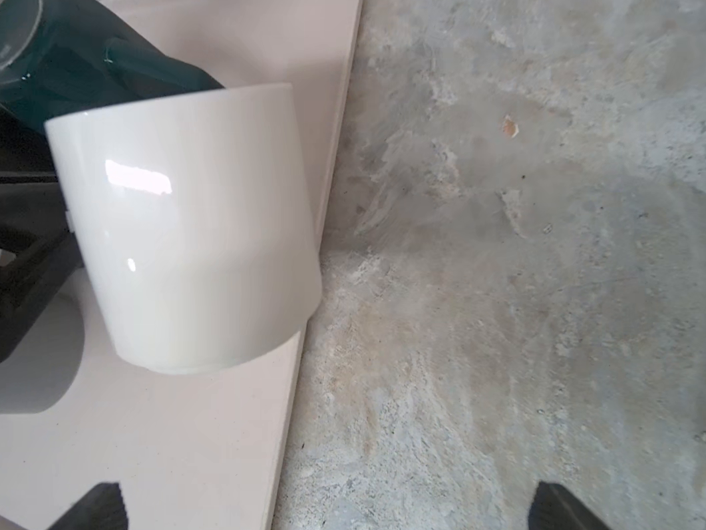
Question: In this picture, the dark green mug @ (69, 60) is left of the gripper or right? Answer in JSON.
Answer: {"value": "left"}

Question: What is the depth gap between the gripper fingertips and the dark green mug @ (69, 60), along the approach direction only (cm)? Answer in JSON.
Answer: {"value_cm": 18.2}

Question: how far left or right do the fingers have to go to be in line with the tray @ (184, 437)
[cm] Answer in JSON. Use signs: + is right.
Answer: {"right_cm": -8.5}

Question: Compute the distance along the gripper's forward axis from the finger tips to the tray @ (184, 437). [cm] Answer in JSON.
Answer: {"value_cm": 12.7}

